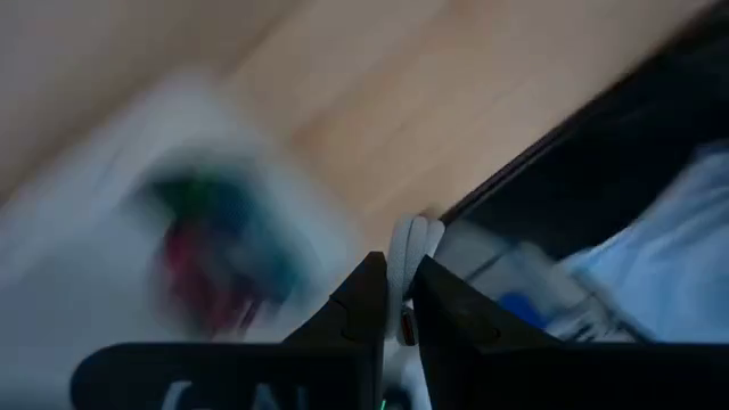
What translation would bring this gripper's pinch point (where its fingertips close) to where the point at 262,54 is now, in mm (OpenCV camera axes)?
(-61, -94, 68)

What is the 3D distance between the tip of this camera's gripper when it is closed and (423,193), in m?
0.190

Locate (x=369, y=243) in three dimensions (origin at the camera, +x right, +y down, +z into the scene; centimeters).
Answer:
(0.2, 2.8, 30.3)

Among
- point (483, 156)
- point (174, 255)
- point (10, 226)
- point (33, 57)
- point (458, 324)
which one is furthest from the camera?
point (483, 156)

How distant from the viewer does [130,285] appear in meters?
0.223

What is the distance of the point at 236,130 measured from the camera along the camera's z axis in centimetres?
19.5

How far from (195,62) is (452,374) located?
0.552 feet

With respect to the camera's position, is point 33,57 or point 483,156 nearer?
point 33,57

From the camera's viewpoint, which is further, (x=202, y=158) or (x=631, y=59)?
(x=631, y=59)

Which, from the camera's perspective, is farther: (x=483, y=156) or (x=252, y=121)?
(x=483, y=156)

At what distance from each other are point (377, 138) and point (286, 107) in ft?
0.215

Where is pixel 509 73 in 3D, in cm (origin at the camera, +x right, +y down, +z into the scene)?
(9.9, -9.4, 25.5)

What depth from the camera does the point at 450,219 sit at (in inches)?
12.90

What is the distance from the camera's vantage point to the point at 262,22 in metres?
0.169

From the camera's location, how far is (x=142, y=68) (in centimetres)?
16.0

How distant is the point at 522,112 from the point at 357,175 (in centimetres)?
14.2

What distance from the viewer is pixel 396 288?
9.5 cm

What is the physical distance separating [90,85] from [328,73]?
10.8cm

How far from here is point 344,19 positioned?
184 mm

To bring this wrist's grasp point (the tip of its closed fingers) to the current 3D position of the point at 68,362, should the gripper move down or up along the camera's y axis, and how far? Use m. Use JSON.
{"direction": "down", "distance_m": 0.081}

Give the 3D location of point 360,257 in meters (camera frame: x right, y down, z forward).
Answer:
(-0.006, 0.041, 0.310)

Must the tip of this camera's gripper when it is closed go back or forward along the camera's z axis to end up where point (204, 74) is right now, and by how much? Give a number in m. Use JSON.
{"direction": "forward", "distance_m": 0.063}

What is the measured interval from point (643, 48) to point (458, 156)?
0.599ft

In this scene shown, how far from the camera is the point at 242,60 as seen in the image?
0.575 feet

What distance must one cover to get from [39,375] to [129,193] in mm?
147

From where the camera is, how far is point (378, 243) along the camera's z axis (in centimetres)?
30.8

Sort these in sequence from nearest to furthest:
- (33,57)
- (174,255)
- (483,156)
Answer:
(33,57) < (174,255) < (483,156)
